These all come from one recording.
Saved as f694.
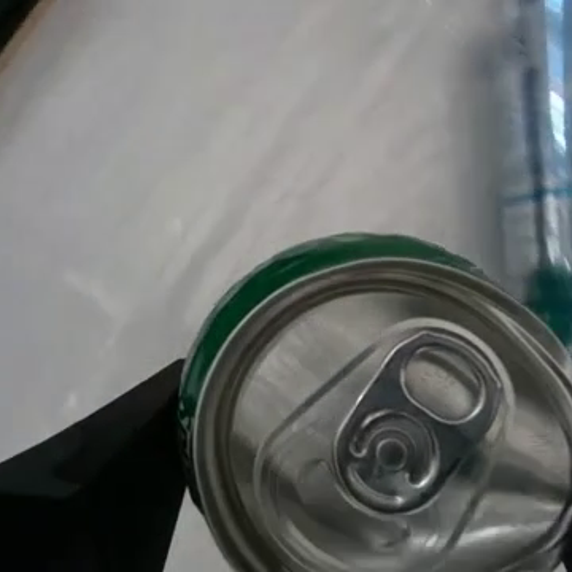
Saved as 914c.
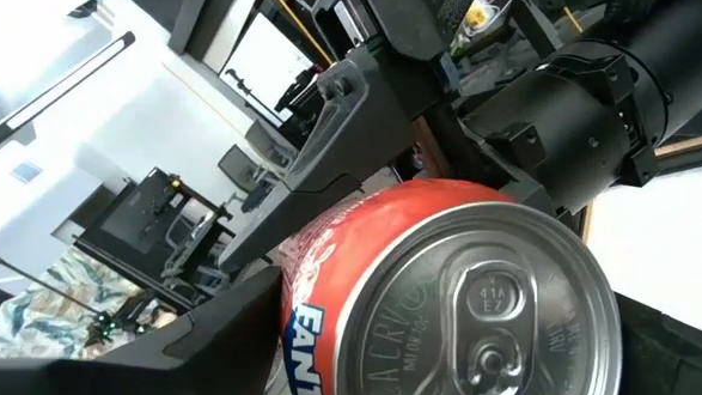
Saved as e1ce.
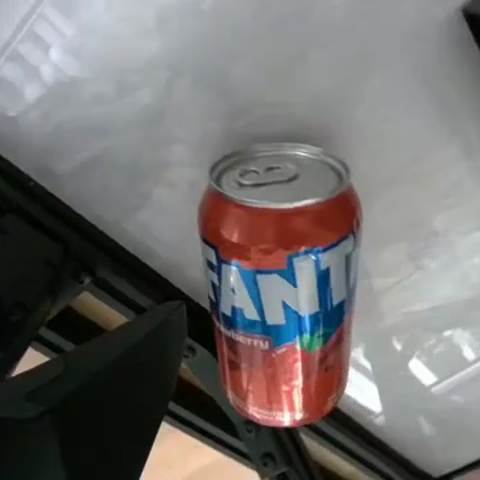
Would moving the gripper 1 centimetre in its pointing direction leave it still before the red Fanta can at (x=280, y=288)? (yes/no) Yes
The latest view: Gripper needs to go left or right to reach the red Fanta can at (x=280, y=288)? Left
